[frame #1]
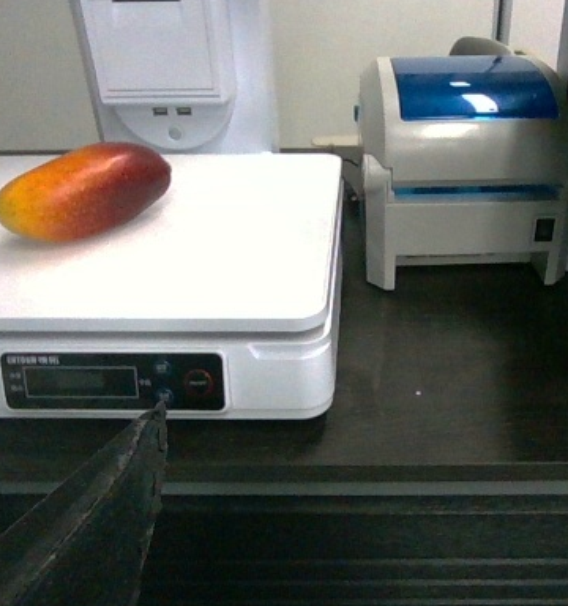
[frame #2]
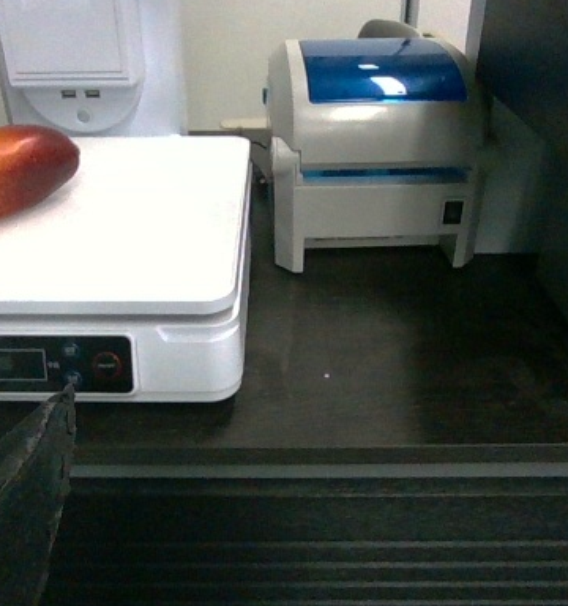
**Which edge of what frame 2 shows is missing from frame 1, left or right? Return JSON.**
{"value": "right"}

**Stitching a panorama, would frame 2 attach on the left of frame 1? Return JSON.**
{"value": "no"}

